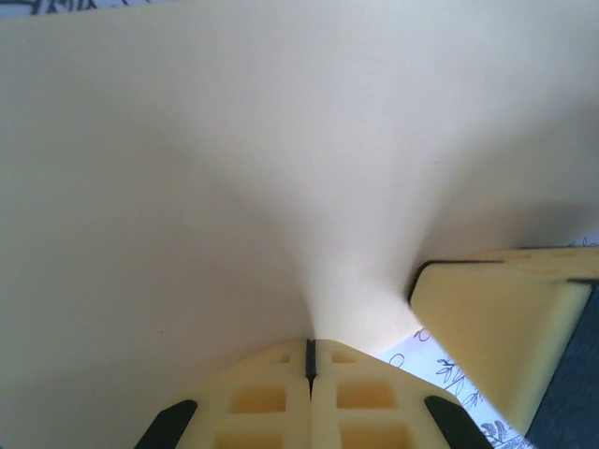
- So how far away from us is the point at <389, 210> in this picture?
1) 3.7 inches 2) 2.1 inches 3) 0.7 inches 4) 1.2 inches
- 1) 3.7 inches
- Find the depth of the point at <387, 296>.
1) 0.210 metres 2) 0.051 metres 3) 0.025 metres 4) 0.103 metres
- 4) 0.103 metres
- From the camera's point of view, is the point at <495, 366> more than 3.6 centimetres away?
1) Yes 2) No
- 1) Yes
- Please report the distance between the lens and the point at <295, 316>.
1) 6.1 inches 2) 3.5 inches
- 2) 3.5 inches
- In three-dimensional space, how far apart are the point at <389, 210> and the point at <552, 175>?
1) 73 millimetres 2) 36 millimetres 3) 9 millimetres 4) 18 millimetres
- 1) 73 millimetres
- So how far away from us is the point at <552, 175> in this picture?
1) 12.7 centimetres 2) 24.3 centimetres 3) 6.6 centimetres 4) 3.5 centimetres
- 1) 12.7 centimetres
